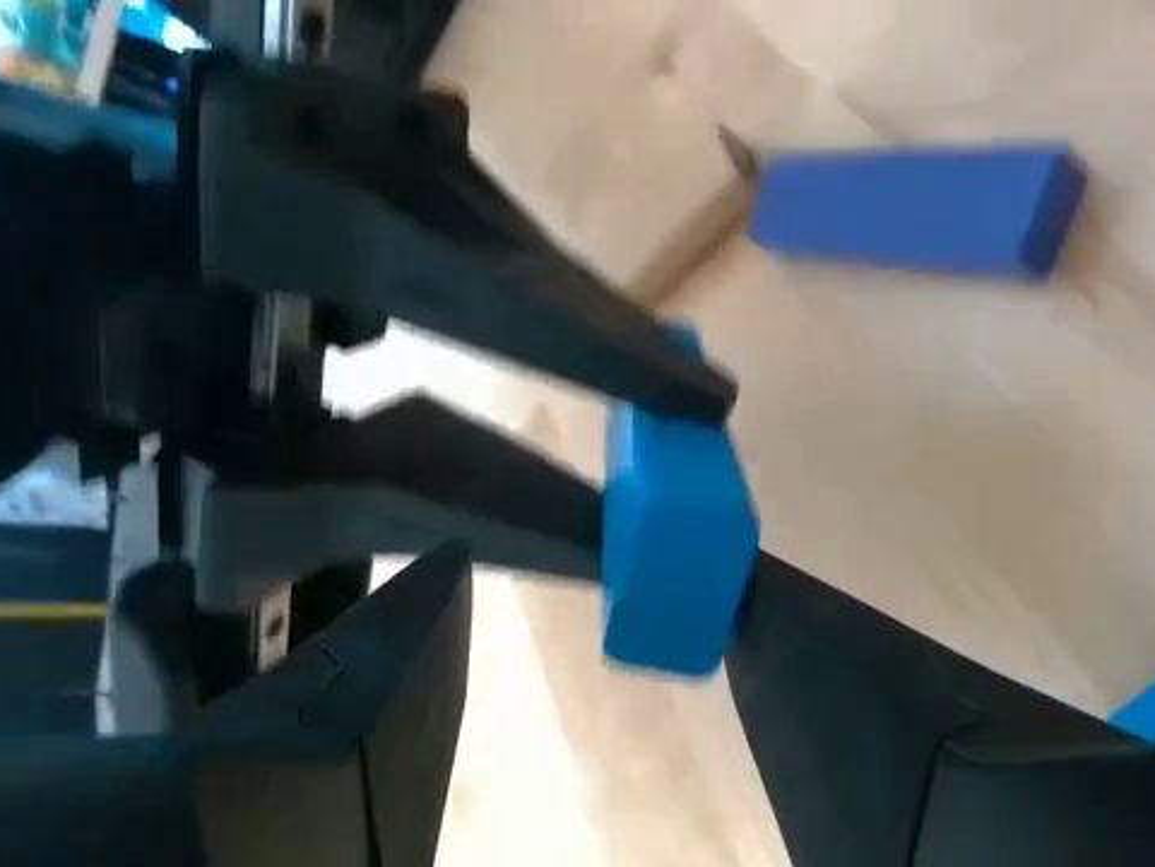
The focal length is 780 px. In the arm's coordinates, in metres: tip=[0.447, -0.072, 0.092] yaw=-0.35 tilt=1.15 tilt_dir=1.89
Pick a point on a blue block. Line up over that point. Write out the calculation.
Blue block: pixel (922, 208)
Where the gripper would land: (961, 652)
Error right in the image ≈ 0.023 m (as if seen from straight overhead; perspective puts the point's pixel left of the landing spot)
Error up in the image ≈ 0.092 m
Image right, in the arm's axes = (cos(yaw), sin(yaw)) = (cos(-0.35), sin(-0.35)) = (0.939, -0.343)
Image up, in the arm's axes = (-sin(yaw), cos(yaw)) = (0.343, 0.939)
Move = error right × image right + error up × image up = 0.023 × (0.939, -0.343) + 0.092 × (0.343, 0.939) = (0.053, 0.078) m
New position = tip + move = (0.447, -0.072) + (0.053, 0.078) = (0.500, 0.006) m
Distance to move = √(0.053² + 0.078²) = 0.094 m
Lined up to begin with (within 0.02 m)? 0.094 ≥ 0.02, so no
